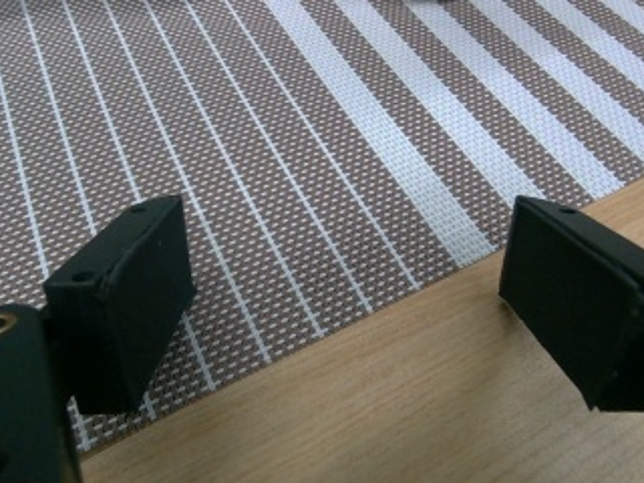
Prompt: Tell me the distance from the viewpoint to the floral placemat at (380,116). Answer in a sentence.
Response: There isn't a floral placemat in this view.

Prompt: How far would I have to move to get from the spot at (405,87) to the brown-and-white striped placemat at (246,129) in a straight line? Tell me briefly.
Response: Roughly 5.2 cm in a straight line.

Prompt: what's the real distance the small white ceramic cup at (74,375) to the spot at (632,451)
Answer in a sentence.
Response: No small white ceramic cup in view, so I can't say.

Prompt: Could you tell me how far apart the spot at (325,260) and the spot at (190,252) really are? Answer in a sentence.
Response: My estimate is 3.3 cm.

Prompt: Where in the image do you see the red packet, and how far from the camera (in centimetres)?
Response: The camera can't see the red packet from here.

